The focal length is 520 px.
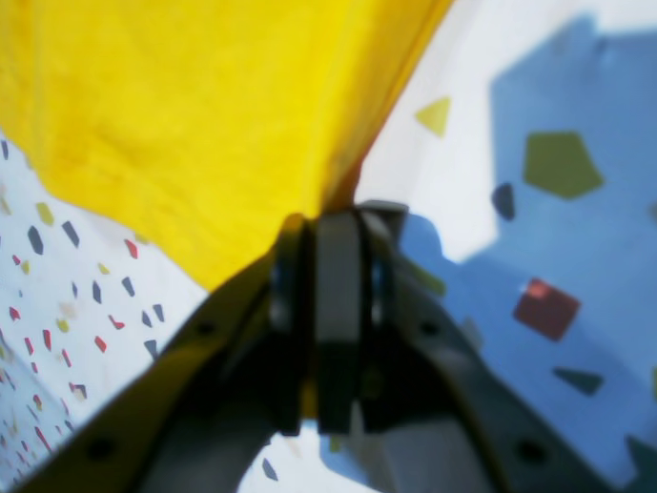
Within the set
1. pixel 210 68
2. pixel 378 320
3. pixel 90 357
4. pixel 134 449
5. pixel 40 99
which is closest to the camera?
pixel 134 449

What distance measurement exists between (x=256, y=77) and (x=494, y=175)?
2.28 inches

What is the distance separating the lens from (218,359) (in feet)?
0.264

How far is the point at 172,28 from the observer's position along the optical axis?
0.430ft

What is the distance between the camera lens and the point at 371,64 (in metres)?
0.095

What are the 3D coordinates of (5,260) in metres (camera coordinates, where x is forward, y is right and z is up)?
(0.265, -0.166, -0.008)

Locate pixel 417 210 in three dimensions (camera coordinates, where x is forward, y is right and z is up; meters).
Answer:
(0.103, 0.017, 0.007)

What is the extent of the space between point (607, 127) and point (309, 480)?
0.409 ft

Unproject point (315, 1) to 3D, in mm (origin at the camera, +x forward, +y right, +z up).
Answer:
(104, -3, 47)

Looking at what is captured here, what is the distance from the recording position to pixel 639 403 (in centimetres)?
8.6

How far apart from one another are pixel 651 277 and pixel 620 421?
1.07 inches

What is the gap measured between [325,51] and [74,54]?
0.095 m

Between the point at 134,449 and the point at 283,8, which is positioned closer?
the point at 134,449

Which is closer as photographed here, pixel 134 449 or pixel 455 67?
pixel 134 449

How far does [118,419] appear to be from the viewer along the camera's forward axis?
0.066 m

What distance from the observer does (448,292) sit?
10.4 centimetres

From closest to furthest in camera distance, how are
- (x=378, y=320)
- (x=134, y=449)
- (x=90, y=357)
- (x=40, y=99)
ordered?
1. (x=134, y=449)
2. (x=378, y=320)
3. (x=40, y=99)
4. (x=90, y=357)

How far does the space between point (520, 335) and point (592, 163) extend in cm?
3.3

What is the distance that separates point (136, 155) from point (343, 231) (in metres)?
0.085

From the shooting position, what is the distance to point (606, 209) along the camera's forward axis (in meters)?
0.083

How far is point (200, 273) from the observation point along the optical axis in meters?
0.152

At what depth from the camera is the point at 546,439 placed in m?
0.064
